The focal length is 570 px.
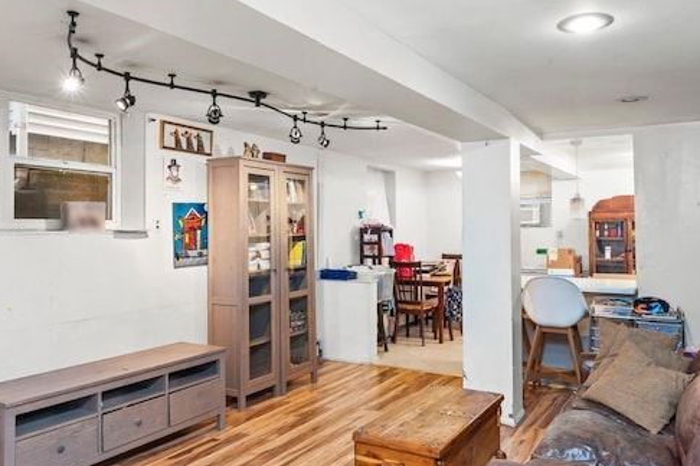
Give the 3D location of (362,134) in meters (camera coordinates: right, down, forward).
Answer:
(0.12, -0.93, 5.32)

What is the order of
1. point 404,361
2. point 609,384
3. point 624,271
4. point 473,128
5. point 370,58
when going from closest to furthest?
point 370,58
point 609,384
point 473,128
point 404,361
point 624,271

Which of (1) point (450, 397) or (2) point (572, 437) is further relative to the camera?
(1) point (450, 397)

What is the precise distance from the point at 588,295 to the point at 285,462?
313cm

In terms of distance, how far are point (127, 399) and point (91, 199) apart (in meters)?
1.45

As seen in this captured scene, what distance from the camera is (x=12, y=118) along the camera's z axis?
11.7 ft

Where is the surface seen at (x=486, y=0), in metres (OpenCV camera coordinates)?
(0.51, -0.87, 2.10)

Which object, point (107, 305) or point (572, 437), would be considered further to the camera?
point (107, 305)

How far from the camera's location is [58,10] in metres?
2.31

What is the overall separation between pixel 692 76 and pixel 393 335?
15.1 ft

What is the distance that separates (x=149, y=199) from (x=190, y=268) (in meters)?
0.68

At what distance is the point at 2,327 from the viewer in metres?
3.40

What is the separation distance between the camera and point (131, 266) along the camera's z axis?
4.14 meters

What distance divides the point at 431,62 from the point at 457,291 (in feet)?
16.6

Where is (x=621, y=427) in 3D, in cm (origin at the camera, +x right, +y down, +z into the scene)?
(133, 95, 277)

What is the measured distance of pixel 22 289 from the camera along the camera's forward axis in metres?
3.48

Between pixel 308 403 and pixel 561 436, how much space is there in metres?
2.44

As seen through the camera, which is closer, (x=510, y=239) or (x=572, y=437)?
(x=572, y=437)

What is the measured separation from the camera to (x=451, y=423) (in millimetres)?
2794

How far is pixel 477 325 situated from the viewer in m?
4.21

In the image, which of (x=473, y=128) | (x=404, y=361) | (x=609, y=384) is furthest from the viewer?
(x=404, y=361)

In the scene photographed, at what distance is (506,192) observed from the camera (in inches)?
159

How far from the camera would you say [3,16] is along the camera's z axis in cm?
237
